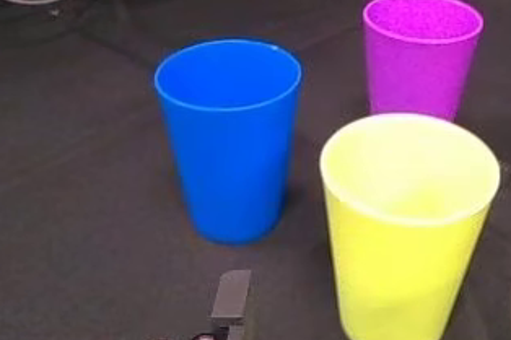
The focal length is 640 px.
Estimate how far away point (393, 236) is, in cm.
21.0
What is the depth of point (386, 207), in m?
0.271
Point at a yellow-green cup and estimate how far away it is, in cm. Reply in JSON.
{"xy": [406, 228], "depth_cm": 20.7}
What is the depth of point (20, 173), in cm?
34.4
